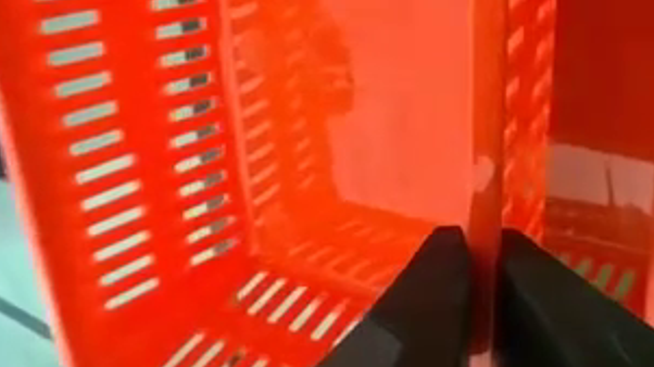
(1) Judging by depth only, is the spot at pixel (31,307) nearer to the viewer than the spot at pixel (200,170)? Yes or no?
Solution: No.
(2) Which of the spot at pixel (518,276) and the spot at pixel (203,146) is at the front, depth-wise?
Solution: spot at pixel (518,276)
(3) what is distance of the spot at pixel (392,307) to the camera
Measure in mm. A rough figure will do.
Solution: 79
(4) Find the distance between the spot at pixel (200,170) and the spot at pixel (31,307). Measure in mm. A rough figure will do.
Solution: 2422
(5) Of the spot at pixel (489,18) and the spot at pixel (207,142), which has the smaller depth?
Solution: spot at pixel (489,18)
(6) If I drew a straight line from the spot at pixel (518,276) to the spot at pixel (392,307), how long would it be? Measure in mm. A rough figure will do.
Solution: 18
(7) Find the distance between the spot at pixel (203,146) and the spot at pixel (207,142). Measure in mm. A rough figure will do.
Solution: 2
